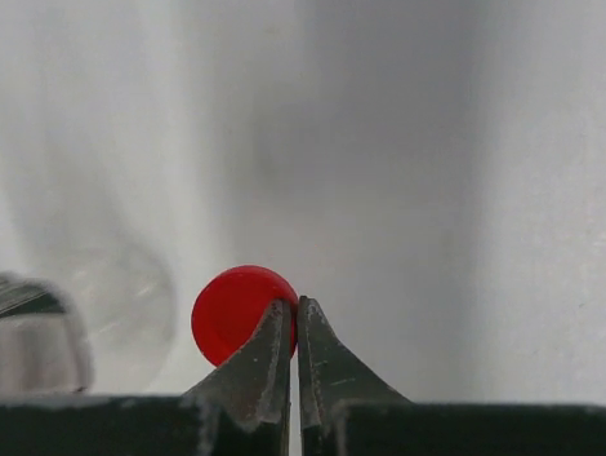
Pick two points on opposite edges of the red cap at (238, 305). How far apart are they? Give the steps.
Physical span: about 3.0 cm
Edges: (195, 337), (279, 275)
Apparent span = sqrt((279 - 195)^2 + (337 - 275)^2) = 104 px
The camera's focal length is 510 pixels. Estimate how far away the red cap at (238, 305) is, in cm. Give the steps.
Distance from the camera = focal length * physical span / apparent span = 510 * 3.0 / 104 = 14.7 cm
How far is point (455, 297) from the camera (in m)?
0.165
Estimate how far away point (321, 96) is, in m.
0.165
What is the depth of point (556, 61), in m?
0.137
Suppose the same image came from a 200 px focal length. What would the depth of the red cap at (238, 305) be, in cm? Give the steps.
Distance from the camera = focal length * physical span / apparent span = 200 * 3.0 / 104 = 5.8 cm
